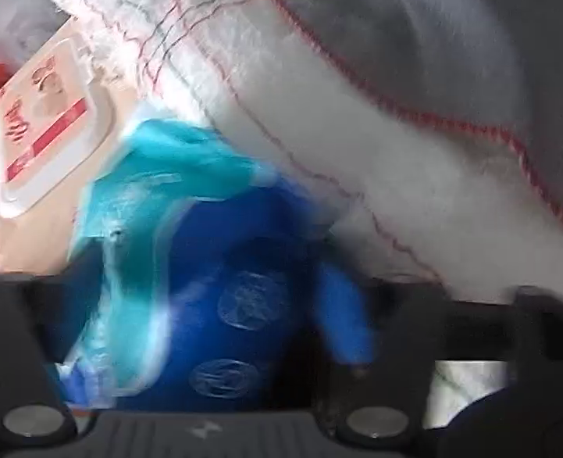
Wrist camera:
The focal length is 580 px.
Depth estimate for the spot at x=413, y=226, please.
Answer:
Approximately 14.6cm
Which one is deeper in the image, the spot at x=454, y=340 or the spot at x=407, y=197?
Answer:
The spot at x=407, y=197
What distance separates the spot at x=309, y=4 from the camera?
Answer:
Approximately 21.2cm
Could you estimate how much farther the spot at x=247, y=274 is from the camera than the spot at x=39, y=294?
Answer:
Approximately 3.0cm
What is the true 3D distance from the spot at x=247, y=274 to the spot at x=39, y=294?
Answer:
Approximately 4.5cm
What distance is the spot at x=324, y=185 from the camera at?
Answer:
Approximately 16.1cm
